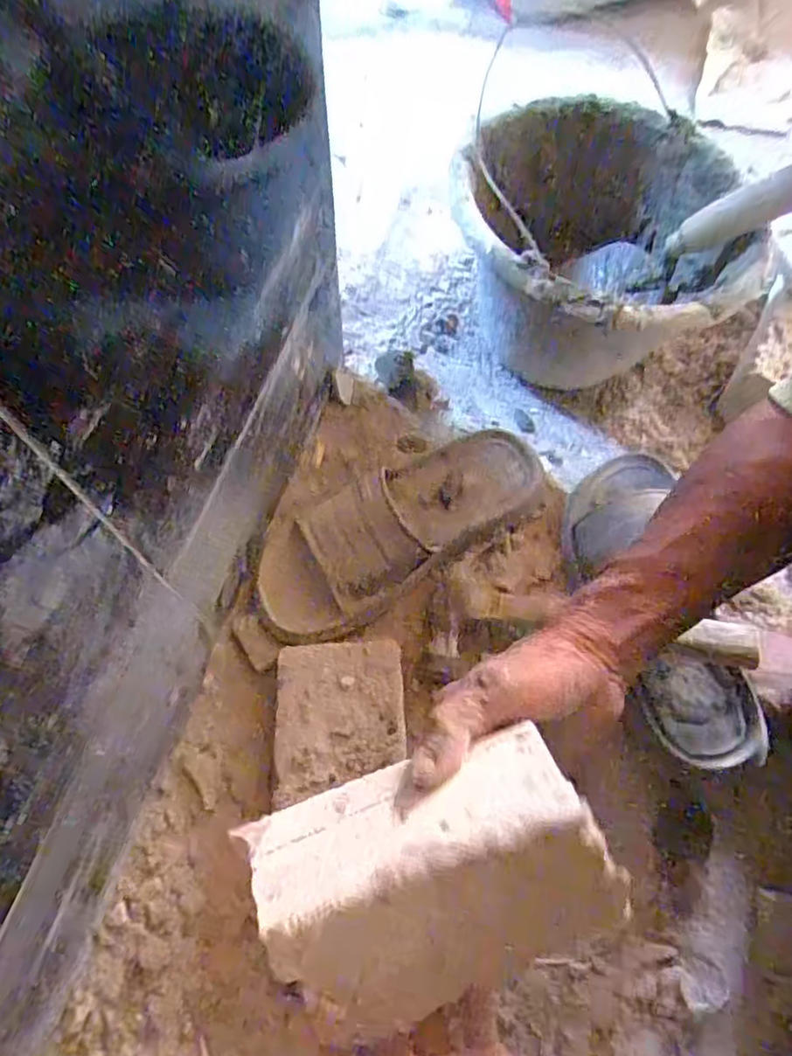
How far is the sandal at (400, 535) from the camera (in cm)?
53.3
